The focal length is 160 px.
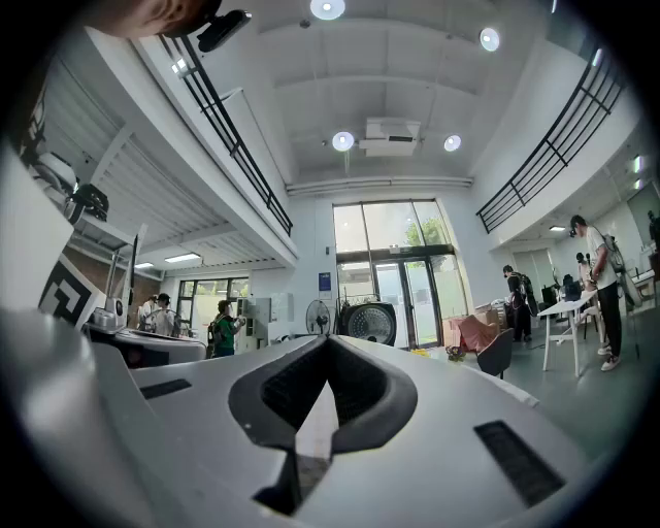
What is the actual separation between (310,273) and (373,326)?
124.83 inches

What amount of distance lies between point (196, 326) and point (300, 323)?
12.219 ft

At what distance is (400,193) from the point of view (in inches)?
171.10

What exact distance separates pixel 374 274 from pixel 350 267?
26.23 inches

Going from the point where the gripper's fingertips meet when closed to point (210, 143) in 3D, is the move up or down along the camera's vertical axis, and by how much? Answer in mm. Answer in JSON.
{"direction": "up", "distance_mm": 1254}

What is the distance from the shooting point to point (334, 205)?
15.420ft

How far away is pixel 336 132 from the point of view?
139.08 inches

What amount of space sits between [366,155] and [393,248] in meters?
2.668

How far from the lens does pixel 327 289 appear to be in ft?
12.059

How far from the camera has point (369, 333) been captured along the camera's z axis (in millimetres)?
740

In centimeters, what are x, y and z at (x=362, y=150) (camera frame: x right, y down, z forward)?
(95.9, -330.9, 402.2)

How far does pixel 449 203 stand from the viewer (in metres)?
4.032

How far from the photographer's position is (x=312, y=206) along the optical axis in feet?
14.855

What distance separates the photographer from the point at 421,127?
10.464 feet

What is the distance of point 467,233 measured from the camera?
3.646 m

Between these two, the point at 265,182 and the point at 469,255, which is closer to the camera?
the point at 265,182

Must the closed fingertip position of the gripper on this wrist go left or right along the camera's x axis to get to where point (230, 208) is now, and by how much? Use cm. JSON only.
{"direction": "left", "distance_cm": 119.3}

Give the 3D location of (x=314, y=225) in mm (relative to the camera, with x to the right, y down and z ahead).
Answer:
(-457, -1010, 4310)

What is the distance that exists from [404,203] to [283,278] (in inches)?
169.30

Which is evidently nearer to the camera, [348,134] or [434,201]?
[348,134]

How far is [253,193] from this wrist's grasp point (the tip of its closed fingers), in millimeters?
2382

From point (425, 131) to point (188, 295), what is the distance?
921.6 cm

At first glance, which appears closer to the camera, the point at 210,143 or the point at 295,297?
the point at 210,143

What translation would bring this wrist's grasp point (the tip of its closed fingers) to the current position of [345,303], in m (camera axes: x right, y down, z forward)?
(0.348, 0.870, 3.197)

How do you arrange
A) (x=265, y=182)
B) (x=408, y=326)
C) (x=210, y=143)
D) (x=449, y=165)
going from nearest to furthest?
(x=210, y=143), (x=265, y=182), (x=408, y=326), (x=449, y=165)

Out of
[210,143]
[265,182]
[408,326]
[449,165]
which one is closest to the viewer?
[210,143]

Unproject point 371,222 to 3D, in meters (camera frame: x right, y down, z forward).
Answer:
(1.215, -1.142, 4.414)
